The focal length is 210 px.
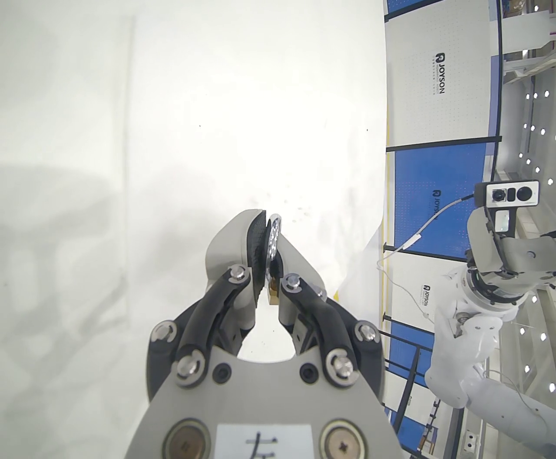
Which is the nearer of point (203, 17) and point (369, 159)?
point (203, 17)

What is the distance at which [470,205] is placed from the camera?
230.0 centimetres

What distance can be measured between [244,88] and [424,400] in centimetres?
615.4

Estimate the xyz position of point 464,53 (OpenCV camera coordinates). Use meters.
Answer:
(1.875, -1.702, 1.764)

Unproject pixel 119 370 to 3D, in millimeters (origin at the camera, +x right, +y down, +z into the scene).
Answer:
(-101, 94, 132)

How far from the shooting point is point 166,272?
5.76 inches

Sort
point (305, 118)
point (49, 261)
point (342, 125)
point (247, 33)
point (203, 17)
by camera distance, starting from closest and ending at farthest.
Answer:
point (49, 261), point (203, 17), point (247, 33), point (305, 118), point (342, 125)

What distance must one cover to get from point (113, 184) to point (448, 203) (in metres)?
3.26

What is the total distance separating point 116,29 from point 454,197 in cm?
323.6

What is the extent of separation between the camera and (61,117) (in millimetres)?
94

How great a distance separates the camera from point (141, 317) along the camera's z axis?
138 mm

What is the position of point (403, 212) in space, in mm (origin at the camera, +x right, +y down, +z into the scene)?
(1866, -236, 2848)

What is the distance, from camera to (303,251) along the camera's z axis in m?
0.28

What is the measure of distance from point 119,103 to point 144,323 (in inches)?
5.45

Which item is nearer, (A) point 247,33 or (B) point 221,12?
(B) point 221,12

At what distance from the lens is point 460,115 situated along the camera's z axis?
202.2cm

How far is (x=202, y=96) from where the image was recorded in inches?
5.76

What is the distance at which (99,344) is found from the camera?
4.76 inches

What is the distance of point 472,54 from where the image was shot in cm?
172.4

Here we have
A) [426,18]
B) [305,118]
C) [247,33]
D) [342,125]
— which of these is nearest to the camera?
[247,33]

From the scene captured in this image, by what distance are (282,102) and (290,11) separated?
0.311ft

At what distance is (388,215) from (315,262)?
10.423 feet

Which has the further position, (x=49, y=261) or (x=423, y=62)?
(x=423, y=62)
